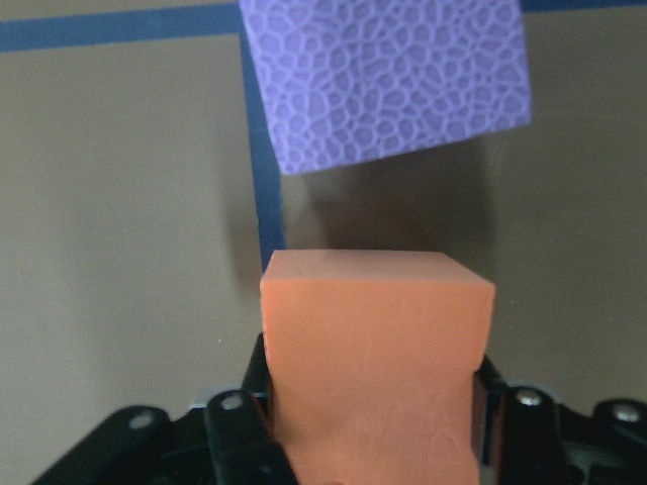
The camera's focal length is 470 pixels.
Q: Using the camera on my hand, how far up or down is the purple block located at (384, 81) from where I point?
A: 3.3 inches up
Q: In the end effector's frame, what displacement reaches the orange block located at (374, 313)?
A: 0.0 inches right, 1.0 inches up, 1.1 inches back
Q: I want to know how far the purple block located at (384, 81) is from the camera.
A: 4.1 inches
